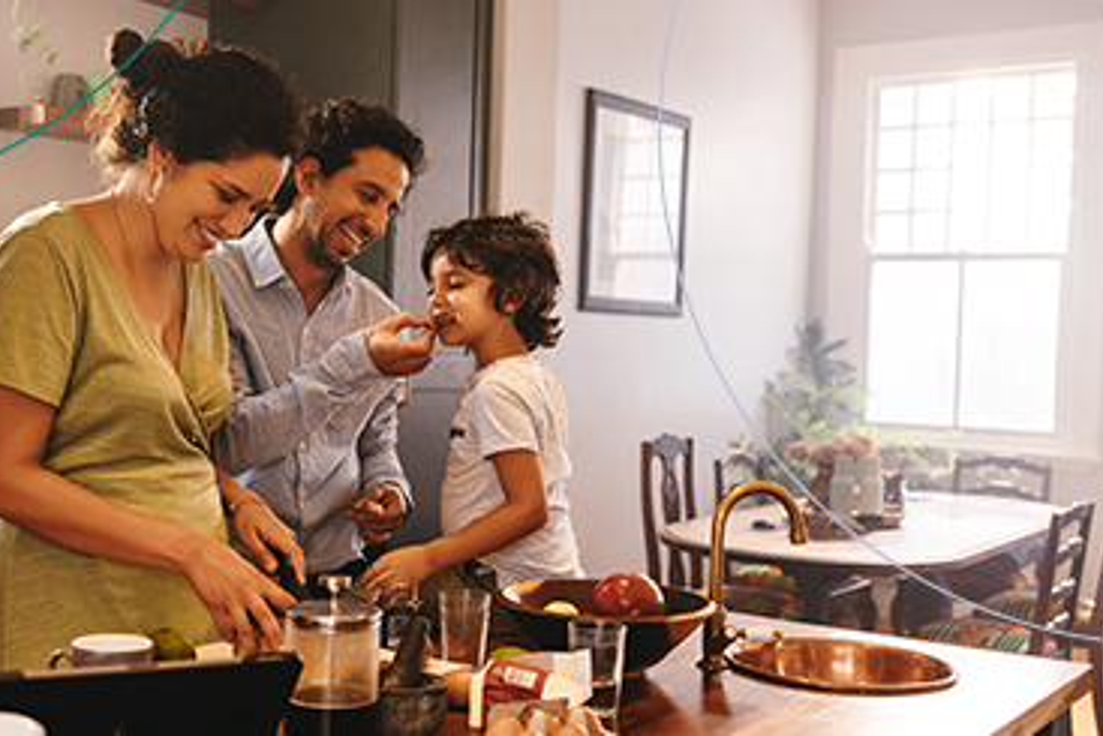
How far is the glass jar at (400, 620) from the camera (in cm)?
123.1
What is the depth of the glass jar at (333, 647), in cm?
97.4
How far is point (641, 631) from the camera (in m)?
1.24
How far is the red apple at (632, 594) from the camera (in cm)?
125.5
